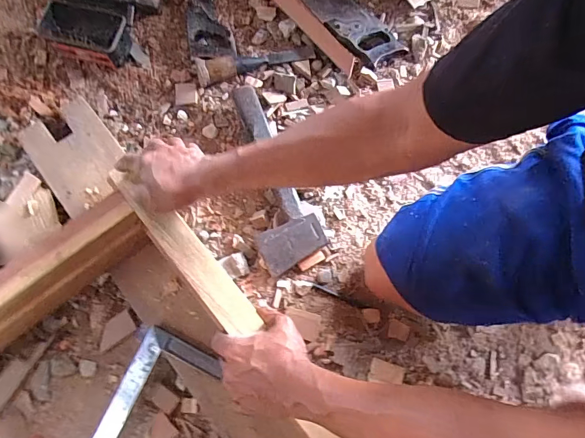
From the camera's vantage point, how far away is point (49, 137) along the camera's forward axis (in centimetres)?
67.3

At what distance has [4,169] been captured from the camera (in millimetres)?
678

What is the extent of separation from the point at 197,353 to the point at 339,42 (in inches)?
24.71

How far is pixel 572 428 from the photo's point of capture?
255 mm

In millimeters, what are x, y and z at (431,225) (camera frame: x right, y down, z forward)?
(194, 9, 550)

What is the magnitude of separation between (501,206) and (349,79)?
398mm

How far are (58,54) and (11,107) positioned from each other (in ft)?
0.429

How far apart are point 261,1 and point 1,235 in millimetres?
643

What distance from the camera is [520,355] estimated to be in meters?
0.646

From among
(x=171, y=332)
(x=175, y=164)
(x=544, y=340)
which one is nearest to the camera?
(x=175, y=164)

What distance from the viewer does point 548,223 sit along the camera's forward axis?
46.4 cm

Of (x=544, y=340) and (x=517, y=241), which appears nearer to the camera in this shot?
(x=517, y=241)

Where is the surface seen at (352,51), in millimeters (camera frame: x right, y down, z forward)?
(119, -331, 781)

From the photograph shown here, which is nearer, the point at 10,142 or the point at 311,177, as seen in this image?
the point at 311,177

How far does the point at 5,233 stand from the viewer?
2.049ft

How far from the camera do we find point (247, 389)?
0.446 metres

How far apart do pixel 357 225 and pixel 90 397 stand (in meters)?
0.506

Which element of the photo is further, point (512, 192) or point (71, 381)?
point (71, 381)

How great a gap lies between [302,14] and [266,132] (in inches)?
10.71

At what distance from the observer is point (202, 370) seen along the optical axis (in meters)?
0.565

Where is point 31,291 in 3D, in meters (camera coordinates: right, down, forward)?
(-0.334, 0.093, 0.507)

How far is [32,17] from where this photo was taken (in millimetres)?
764

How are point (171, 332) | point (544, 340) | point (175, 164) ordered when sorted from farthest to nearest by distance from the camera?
1. point (544, 340)
2. point (171, 332)
3. point (175, 164)
